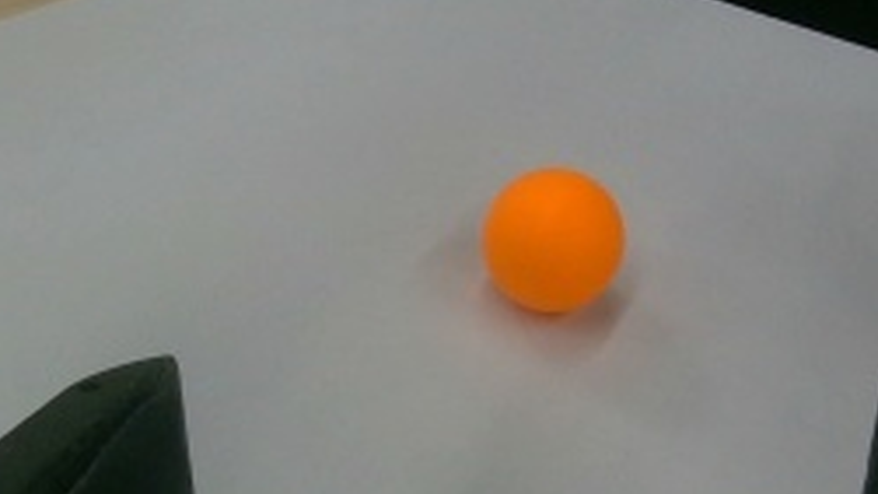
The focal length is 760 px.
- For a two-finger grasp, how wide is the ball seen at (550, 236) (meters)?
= 0.039
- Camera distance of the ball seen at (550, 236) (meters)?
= 0.199
